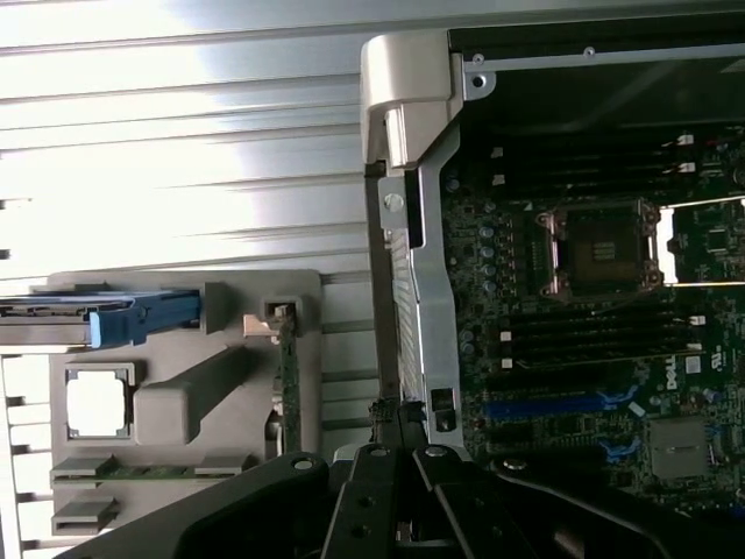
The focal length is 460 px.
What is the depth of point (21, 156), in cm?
36.8
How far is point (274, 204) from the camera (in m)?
0.368
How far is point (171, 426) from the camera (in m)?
0.227
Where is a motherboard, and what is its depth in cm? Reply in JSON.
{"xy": [596, 245], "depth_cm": 35.1}
